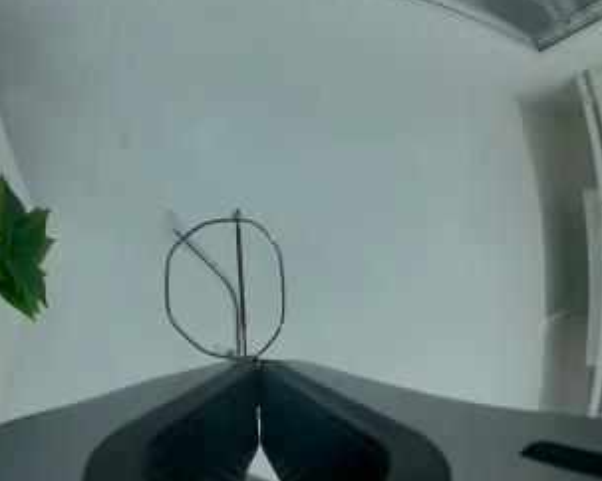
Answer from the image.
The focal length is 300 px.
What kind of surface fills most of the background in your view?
A plain, pale surface

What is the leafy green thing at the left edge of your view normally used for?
Decoration

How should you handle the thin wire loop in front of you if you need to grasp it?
Grip the wire gently so that it doesn't bend.

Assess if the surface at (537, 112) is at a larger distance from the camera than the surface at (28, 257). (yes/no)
yes

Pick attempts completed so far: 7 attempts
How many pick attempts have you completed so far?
7 attempts

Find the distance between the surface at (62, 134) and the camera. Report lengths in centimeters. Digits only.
52.3

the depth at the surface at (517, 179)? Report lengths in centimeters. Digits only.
100.9

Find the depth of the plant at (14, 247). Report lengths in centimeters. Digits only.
28.3

